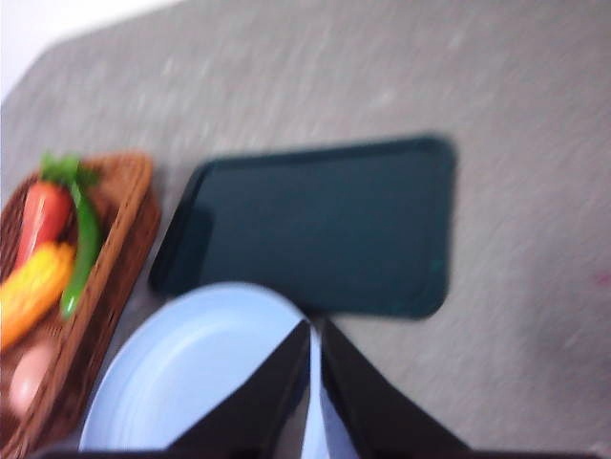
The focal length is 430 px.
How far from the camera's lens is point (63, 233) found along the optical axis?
437 millimetres

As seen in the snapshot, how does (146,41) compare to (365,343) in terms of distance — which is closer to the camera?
(365,343)

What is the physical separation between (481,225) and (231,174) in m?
0.242

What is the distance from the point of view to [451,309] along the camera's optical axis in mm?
285

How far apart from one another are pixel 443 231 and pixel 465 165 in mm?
64

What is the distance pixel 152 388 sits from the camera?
1.113 ft

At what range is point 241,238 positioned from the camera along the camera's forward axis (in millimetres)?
383

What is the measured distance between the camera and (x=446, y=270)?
0.967 feet

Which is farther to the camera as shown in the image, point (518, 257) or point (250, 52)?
point (250, 52)

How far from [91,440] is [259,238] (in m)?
0.194

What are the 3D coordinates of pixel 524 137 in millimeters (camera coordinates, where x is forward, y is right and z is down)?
(331, 161, -70)

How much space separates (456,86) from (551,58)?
7.6 centimetres

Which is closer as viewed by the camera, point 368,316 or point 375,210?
point 368,316

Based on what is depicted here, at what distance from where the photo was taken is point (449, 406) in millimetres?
256

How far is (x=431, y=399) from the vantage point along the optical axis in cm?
26.1

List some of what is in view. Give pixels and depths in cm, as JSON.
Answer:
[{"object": "pinkish egg", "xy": [29, 376], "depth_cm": 35.7}]

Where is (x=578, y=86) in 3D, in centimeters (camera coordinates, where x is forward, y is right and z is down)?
(33.5, 20.4, -11.0)

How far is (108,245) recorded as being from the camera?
0.360m
